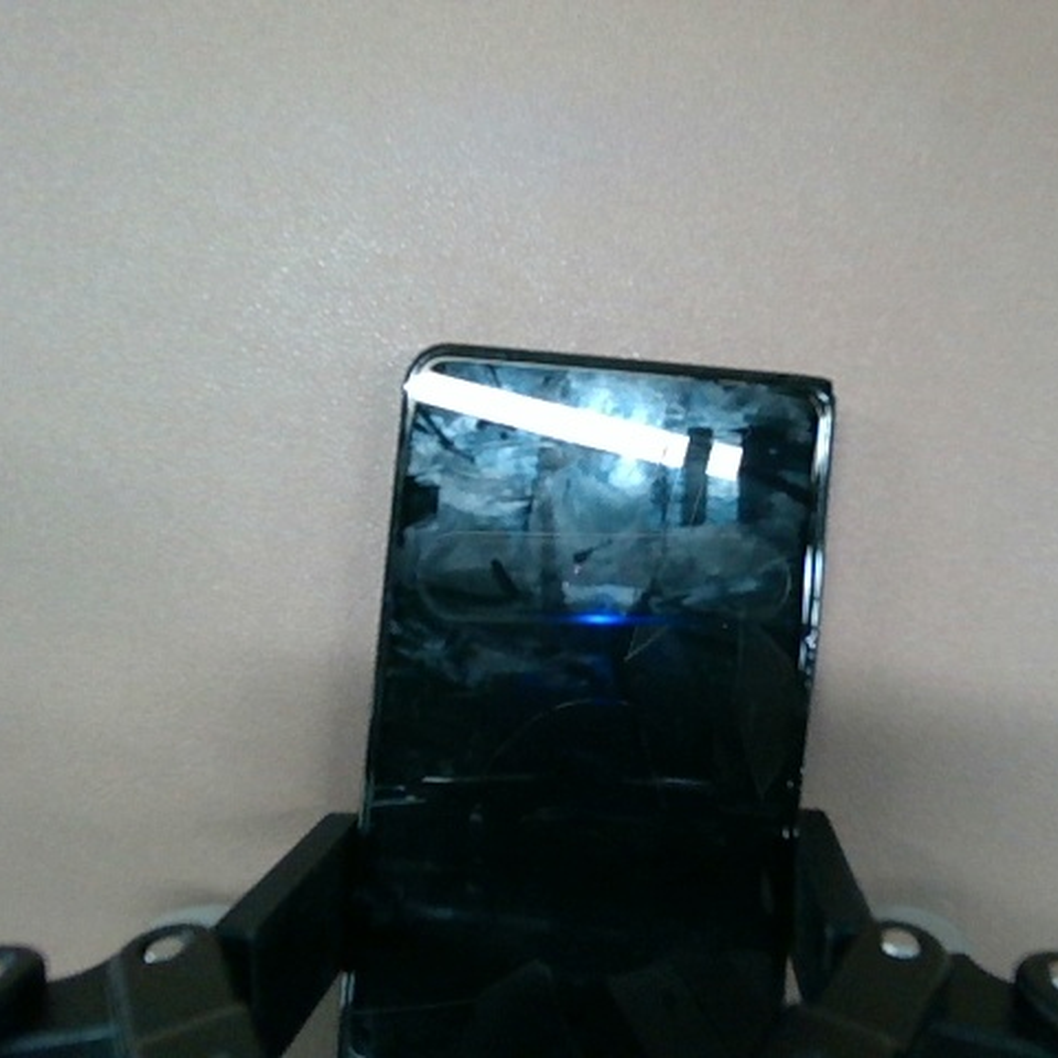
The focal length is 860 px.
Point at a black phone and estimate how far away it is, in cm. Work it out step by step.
Position in the image: (598, 649)
Endpoints: (374, 696), (802, 737)
Span in pixels = √((802 − 374)² + (737 − 696)²) = 430 px
Real span ≈ 7.2 cm
Depth = focal length × real span / span in pixels = 860 × 7.2 / 430 = 14.4 cm
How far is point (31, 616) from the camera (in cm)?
14.9
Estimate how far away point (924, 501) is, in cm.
15.5
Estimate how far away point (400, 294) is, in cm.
15.2
